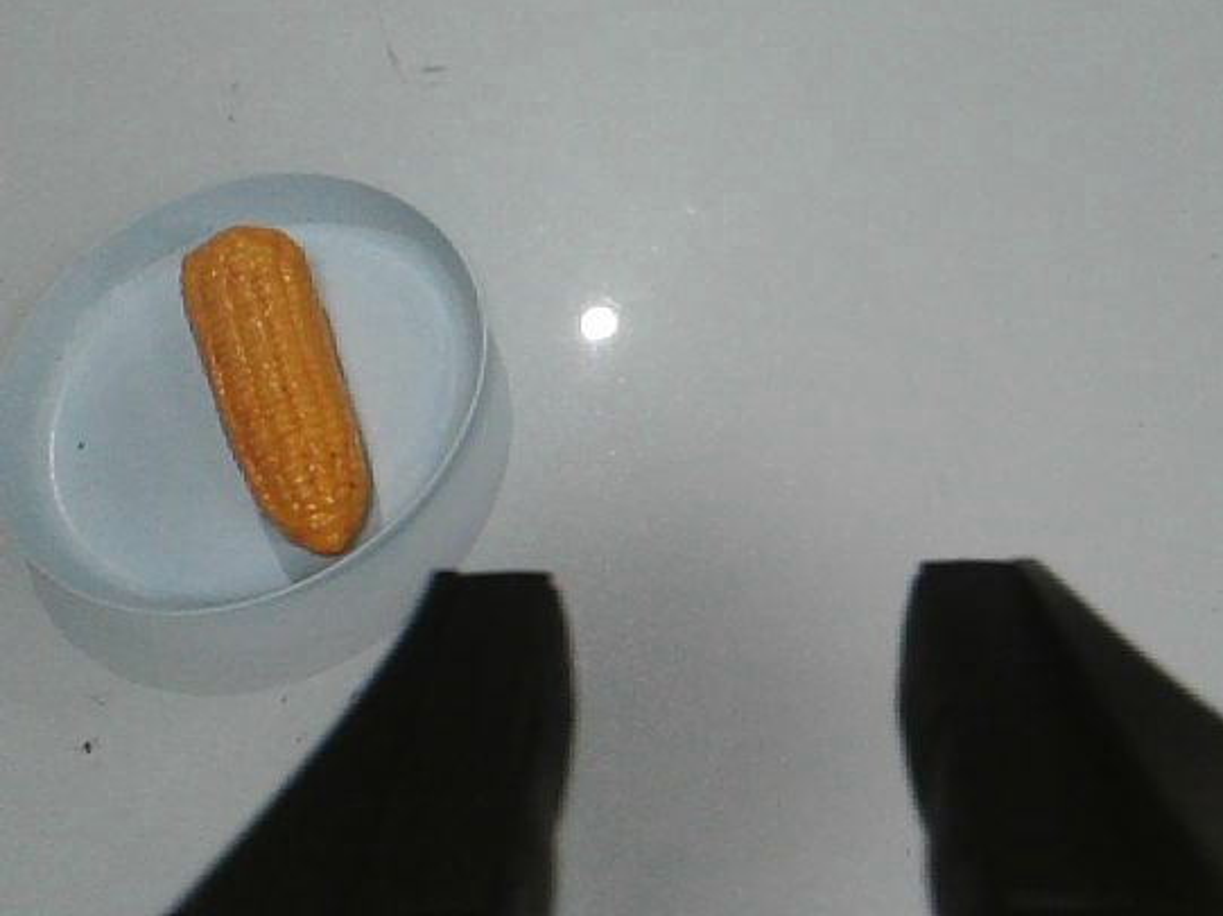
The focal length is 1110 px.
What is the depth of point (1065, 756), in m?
0.088
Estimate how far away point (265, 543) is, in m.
0.404
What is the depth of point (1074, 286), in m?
0.443
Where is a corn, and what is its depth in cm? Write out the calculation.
Location: (254, 304)
Edges: (228, 228), (334, 553)
Span in the image = sqrt((334 - 228)^2 + (553 - 228)^2) = 342 px
Real span ≈ 13.1 cm
Distance = focal length * real span / span in the image = 1110 * 13.1 / 342 = 42.5 cm
